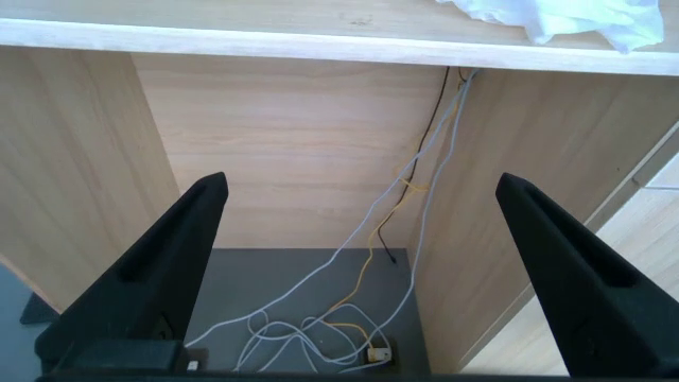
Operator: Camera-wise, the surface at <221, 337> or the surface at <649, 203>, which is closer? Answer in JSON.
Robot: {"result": "surface at <649, 203>"}
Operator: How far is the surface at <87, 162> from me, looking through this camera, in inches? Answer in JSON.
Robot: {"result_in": 24}
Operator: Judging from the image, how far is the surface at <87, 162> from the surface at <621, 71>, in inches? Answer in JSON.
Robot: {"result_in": 29}
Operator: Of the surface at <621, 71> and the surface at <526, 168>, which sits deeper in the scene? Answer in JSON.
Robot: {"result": "surface at <526, 168>"}
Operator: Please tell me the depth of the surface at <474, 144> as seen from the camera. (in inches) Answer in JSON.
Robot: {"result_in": 30}
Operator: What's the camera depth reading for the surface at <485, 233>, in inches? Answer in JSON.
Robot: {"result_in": 29}
